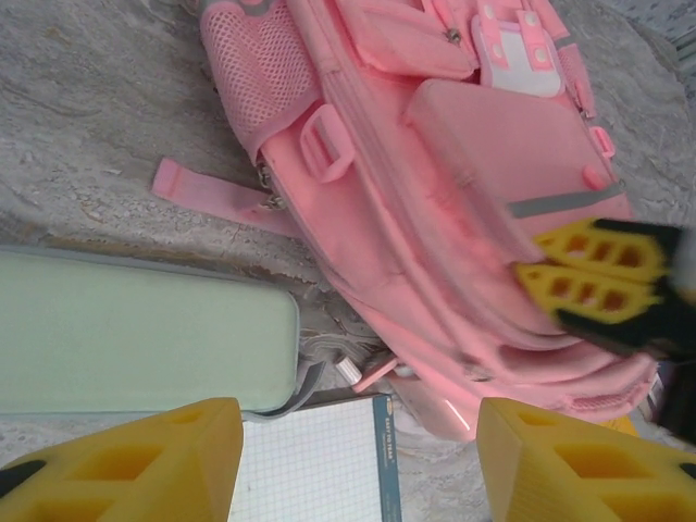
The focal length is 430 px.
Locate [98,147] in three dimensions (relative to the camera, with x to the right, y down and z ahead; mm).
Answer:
(-154, -69, 256)

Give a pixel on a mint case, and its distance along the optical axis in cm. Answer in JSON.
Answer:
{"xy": [131, 332], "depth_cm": 21.0}

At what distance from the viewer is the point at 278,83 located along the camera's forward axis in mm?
237

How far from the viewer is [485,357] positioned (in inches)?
8.48

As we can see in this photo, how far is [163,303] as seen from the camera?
8.64 inches

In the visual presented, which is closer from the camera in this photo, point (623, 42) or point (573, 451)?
point (573, 451)

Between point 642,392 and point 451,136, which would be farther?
point 642,392

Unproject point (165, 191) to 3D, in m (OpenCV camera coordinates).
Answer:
(-0.119, -0.044, 0.270)

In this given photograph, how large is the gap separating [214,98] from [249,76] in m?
0.069

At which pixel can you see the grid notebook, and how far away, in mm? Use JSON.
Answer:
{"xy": [310, 462], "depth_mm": 273}

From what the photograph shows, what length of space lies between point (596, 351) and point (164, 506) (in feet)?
0.794

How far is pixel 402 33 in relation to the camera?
0.852ft

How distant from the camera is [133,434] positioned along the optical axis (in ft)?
0.240

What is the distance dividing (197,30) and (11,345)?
0.233 meters

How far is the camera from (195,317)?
22.6cm

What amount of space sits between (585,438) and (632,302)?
0.127 metres

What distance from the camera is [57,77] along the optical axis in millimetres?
251

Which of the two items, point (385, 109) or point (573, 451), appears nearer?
point (573, 451)

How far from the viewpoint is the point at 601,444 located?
0.230ft
